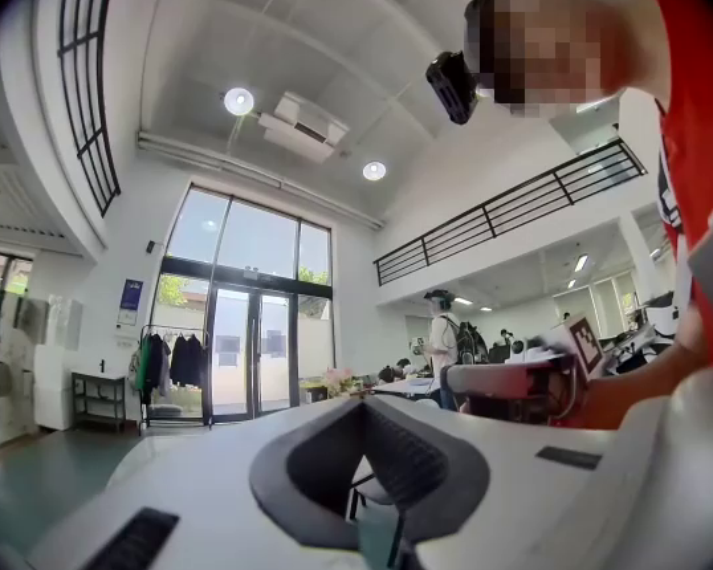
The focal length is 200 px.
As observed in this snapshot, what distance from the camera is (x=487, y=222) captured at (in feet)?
9.660

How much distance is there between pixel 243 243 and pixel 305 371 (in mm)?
2550

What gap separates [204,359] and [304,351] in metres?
1.633

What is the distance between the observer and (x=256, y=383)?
2.685m

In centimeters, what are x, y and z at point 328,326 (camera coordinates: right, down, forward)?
(-56.2, 82.6, 387.7)

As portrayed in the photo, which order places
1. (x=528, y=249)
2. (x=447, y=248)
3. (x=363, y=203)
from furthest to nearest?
(x=363, y=203) > (x=447, y=248) > (x=528, y=249)

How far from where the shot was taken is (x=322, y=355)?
11.748ft

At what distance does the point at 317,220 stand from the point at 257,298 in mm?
2155

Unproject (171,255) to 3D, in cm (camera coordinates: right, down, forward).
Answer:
(-280.8, -50.0, 240.4)

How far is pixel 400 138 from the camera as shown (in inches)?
146.52

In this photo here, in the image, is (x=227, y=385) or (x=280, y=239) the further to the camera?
(x=280, y=239)

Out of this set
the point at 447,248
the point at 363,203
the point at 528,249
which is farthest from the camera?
the point at 363,203

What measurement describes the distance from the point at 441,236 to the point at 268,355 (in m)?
3.723

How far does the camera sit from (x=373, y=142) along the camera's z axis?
3.752 meters

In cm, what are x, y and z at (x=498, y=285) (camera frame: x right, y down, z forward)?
(324.4, -2.2, 402.8)

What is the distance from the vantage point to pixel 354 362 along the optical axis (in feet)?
12.248

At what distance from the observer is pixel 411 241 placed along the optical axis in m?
4.069

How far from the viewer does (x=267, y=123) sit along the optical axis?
2.622 metres

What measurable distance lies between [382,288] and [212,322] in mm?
3417

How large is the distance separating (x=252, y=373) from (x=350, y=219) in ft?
12.928

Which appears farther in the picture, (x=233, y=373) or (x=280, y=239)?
(x=280, y=239)

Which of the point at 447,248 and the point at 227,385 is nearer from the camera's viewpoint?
the point at 227,385

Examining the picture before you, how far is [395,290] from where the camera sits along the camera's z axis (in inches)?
167.27
